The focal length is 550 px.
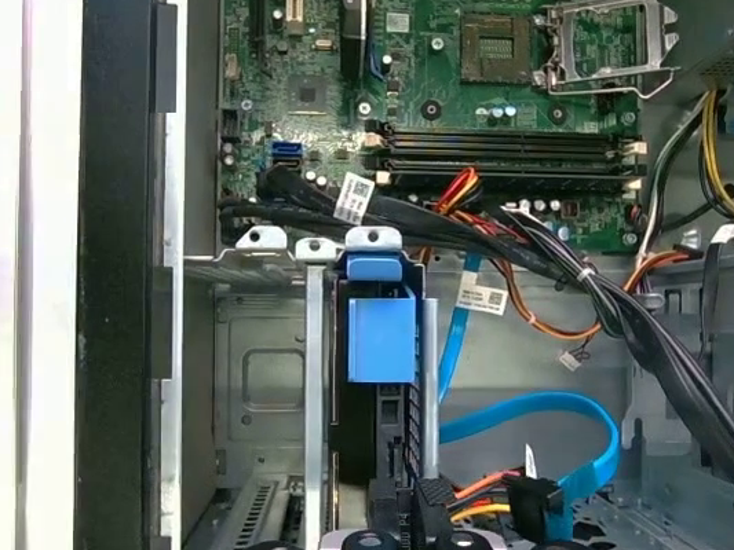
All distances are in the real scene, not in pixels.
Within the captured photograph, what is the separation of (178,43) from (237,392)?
0.681 feet

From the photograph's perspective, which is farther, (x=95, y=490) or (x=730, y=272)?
(x=730, y=272)

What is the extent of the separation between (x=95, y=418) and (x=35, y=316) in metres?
0.21

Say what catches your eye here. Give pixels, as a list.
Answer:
- limp disk wire (482,481)

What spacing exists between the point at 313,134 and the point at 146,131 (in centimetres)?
17.0

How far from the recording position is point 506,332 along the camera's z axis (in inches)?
13.00

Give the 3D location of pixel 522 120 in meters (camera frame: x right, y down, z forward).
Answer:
(0.091, -0.091, 0.322)

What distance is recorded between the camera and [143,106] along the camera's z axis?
0.15 m

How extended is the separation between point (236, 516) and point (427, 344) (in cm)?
14.5

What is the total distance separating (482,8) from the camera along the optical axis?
1.068ft

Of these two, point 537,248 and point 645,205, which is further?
point 645,205

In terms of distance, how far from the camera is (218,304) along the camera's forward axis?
0.32m

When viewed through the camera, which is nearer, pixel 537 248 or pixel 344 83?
pixel 537 248

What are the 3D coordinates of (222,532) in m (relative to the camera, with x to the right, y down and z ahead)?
(-0.064, 0.115, 0.239)

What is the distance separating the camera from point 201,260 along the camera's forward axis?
169 millimetres

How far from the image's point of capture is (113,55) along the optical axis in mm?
152

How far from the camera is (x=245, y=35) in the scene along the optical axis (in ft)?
1.04

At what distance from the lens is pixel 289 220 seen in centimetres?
25.7
